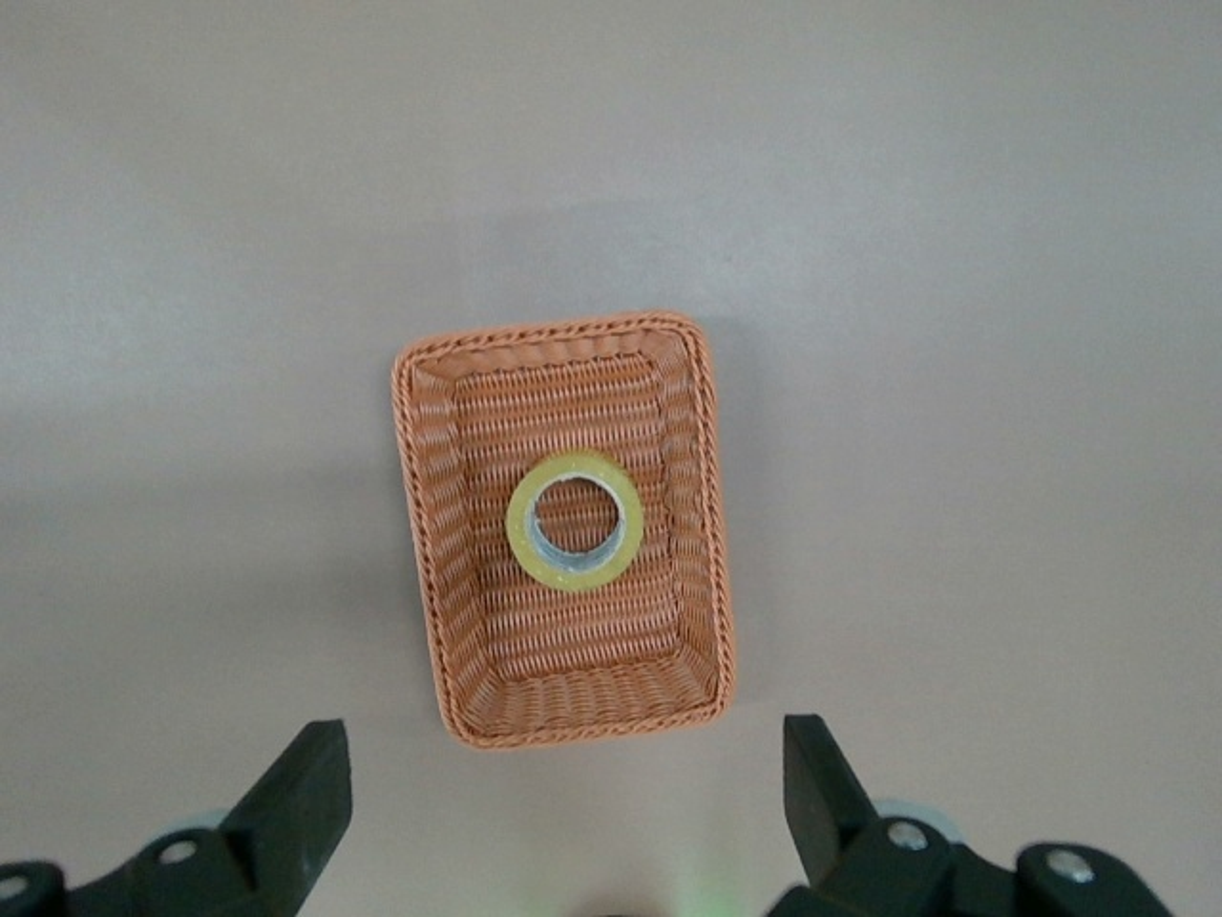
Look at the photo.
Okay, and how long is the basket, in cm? 34.3 cm
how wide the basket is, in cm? 24.3 cm
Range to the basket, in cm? 66.7 cm
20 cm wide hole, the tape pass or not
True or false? true
